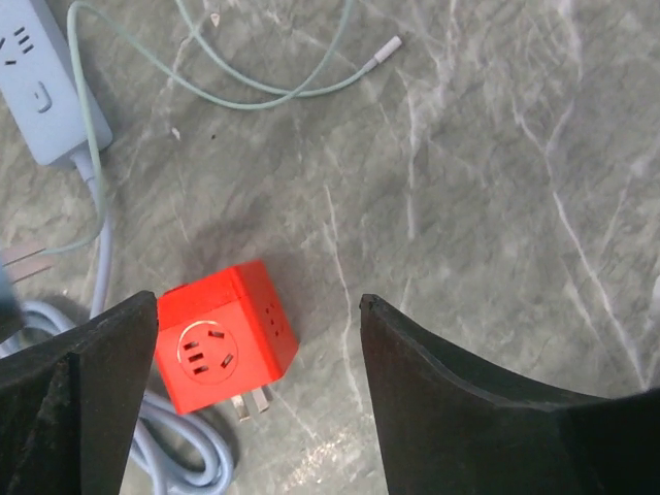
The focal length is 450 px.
**Shove the power strip at pixel (12, 25) toward the red cube socket at pixel (228, 344): does it go left or right in this picture?
a) right
b) left**
a)

**If the red cube socket at pixel (228, 344) is towed to the left on screen, is it being pulled toward the power strip at pixel (12, 25)?
a) yes
b) no**
a)

